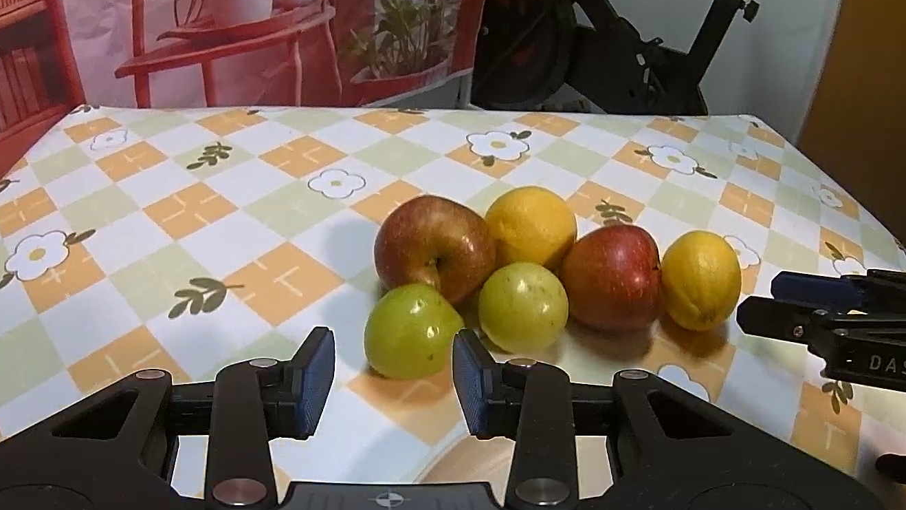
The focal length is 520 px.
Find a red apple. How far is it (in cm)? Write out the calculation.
Pixel: (433, 242)
Opposite edges: (378, 233), (494, 263)
Size in the image = sqrt((494 - 378)^2 + (263 - 233)^2) = 120 px
True size: about 6.4 cm
Distance = focal length * true size / size in the image = 520 * 6.4 / 120 = 27.7 cm
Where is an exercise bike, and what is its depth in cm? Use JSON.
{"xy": [532, 44], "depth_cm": 134.1}
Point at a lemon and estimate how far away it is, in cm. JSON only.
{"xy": [700, 268], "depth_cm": 25.2}
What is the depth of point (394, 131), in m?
0.474
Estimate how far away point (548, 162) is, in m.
0.435
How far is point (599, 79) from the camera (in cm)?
126.7
